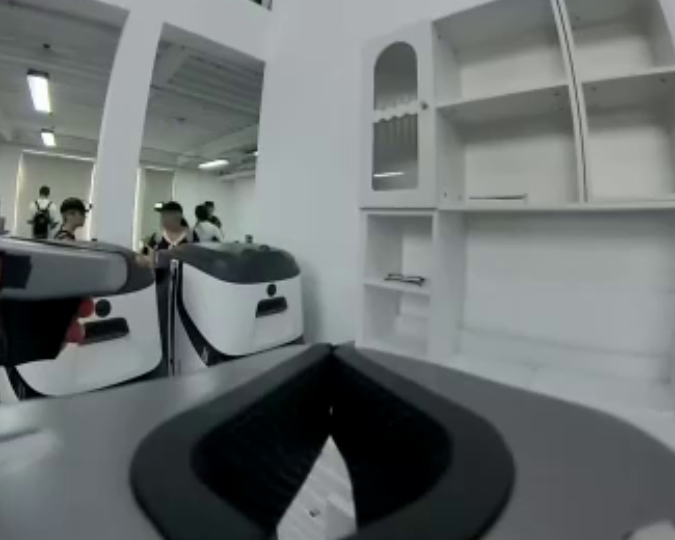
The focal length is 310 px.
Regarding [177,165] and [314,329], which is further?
[177,165]

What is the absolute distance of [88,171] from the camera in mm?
5108

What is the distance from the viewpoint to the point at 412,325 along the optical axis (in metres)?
1.269

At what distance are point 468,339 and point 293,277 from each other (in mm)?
782

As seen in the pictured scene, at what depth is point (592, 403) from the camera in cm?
67.3

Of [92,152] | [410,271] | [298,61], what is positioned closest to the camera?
[410,271]

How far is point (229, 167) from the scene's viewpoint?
17.757 feet

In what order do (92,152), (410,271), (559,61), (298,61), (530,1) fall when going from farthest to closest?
1. (92,152)
2. (298,61)
3. (410,271)
4. (559,61)
5. (530,1)

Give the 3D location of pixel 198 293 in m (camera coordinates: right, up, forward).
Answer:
(-0.563, -0.112, 1.238)

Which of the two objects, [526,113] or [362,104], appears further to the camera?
[362,104]

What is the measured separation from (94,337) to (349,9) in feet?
6.163

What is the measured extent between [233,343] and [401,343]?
0.645 metres

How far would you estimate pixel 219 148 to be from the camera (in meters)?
5.069

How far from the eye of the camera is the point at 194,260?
4.156ft

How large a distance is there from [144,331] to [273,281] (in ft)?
1.780

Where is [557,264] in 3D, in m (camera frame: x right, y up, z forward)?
(0.697, -0.013, 0.890)

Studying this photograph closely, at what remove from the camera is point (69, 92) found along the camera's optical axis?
2564 mm

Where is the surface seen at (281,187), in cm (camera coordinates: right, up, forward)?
(-34.0, 48.5, 181.4)

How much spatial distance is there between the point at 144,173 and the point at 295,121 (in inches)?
210.74

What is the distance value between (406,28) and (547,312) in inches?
42.38

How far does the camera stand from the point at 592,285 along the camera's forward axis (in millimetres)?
822

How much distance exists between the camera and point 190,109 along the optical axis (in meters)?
3.366

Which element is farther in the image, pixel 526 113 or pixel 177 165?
pixel 177 165
